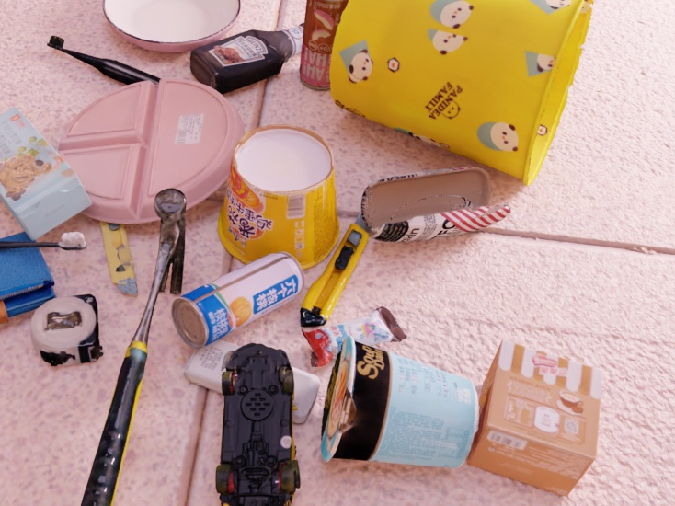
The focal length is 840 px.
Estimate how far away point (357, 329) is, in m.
0.83
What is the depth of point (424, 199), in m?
0.91
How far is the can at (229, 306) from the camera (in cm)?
83.5
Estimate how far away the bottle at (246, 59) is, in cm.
114.0
